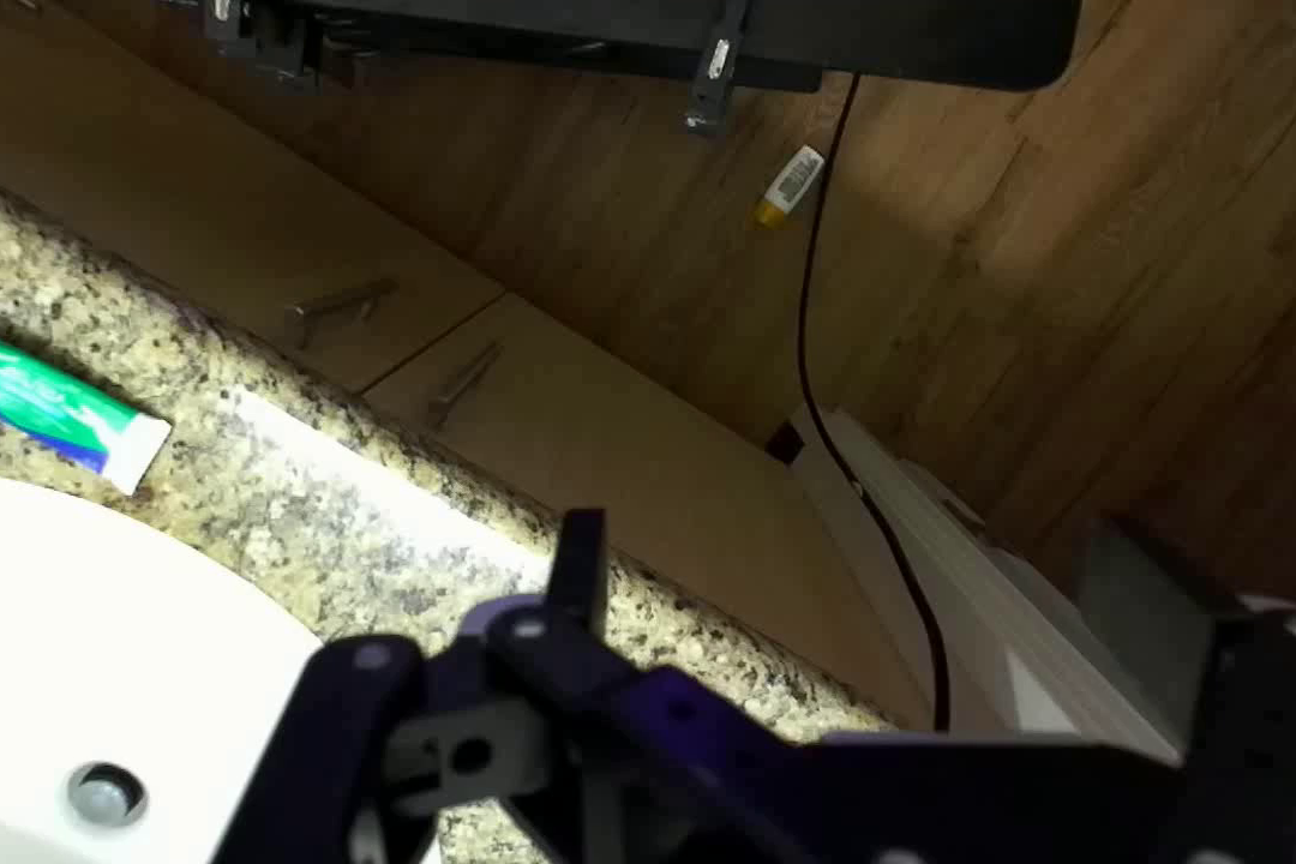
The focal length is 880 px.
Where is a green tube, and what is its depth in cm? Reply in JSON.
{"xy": [28, 397], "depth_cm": 37.2}
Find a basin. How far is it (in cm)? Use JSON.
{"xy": [75, 611], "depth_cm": 42.0}
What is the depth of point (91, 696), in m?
0.438
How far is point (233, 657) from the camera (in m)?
0.428
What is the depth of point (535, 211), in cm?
117.2
